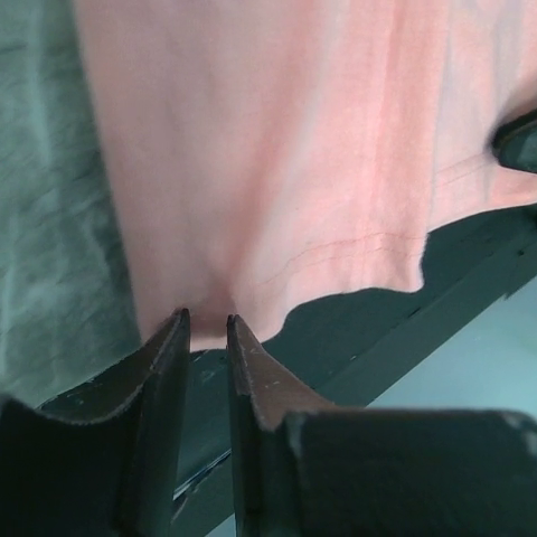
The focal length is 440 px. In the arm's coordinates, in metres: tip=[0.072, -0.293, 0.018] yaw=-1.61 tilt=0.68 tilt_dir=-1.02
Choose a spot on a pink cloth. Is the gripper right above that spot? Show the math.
Pink cloth: pixel (316, 144)
Where the gripper would land: (198, 315)
Error right in the picture ≈ 0.048 m
Error up in the picture ≈ 0.053 m
Picture right, in the arm's axes = (cos(yaw), sin(yaw)) = (cos(-1.61), sin(-1.61)) = (-0.039, -0.999)
Picture up, in the arm's axes = (-sin(yaw), cos(yaw)) = (0.999, -0.039)
Move = error right · picture right + error up · picture up = 0.048 · (-0.039, -0.999) + 0.053 · (0.999, -0.039) = (0.051, -0.050) m
Target = tip + move = (0.072, -0.293) + (0.051, -0.050) = (0.123, -0.343) m
Distance to move = √(0.051² + (-0.050)²) = 0.071 m
Lined up (within 0.02 m)? 0.071 ≥ 0.02, so no
